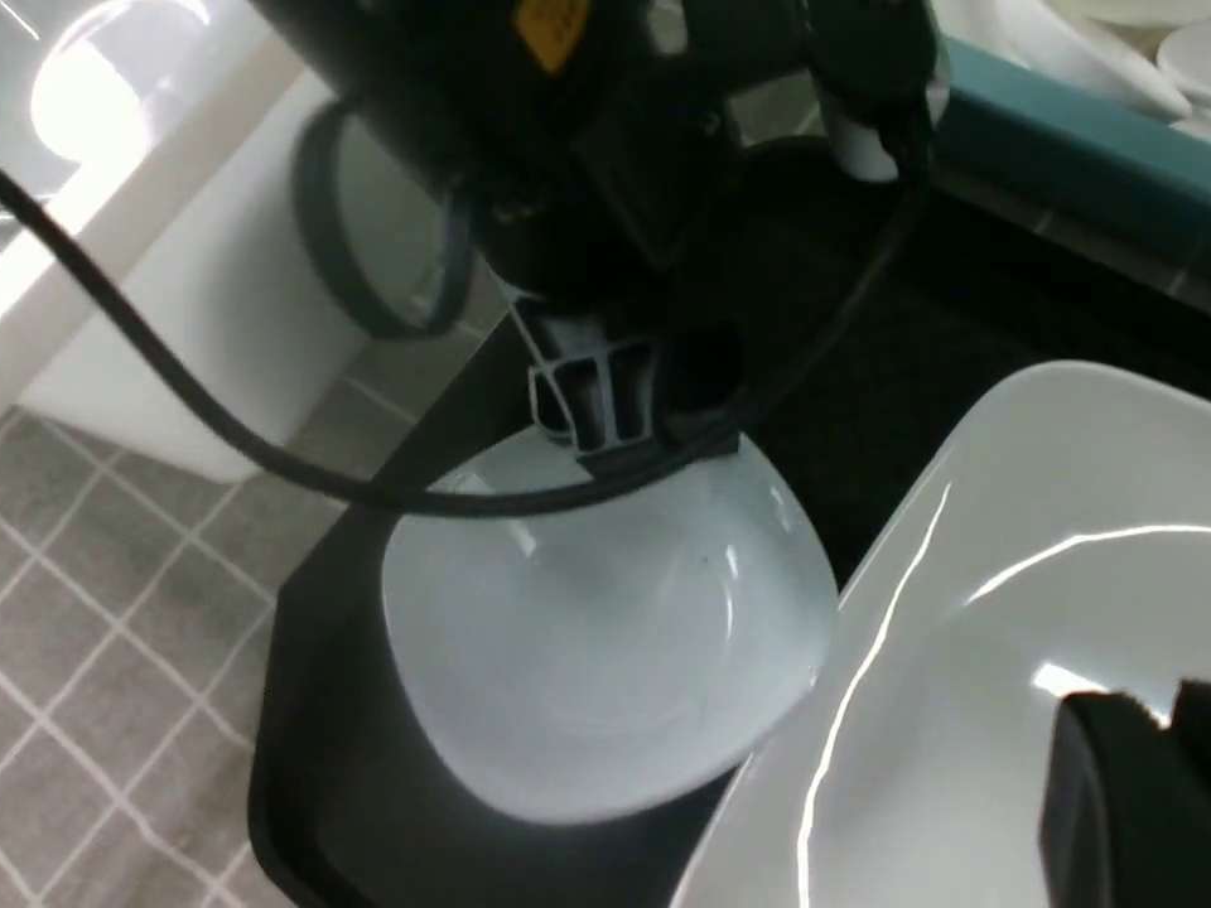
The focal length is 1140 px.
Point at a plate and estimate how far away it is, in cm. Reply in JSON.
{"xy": [609, 628], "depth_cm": 35.2}
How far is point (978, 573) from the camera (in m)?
0.346
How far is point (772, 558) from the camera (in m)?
0.344
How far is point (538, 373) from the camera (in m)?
0.273
